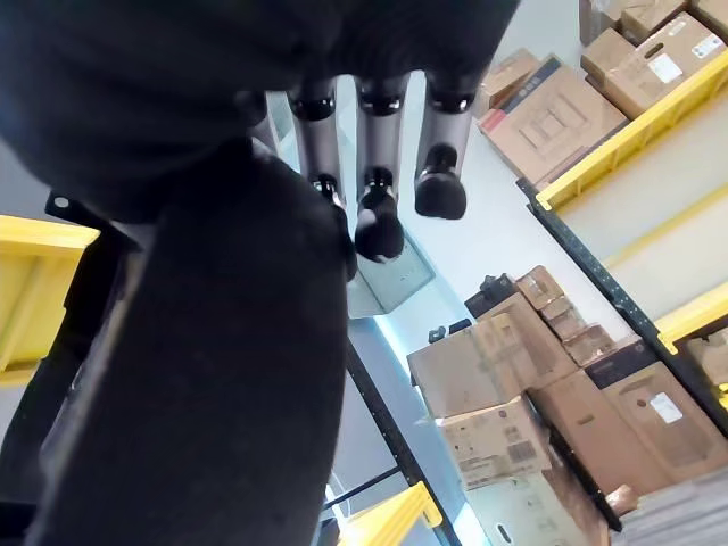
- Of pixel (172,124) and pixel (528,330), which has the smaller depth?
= pixel (172,124)
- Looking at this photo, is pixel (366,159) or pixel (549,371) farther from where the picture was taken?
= pixel (549,371)
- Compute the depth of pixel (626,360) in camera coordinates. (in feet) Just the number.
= 4.1
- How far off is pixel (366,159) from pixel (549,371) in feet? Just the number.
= 4.9
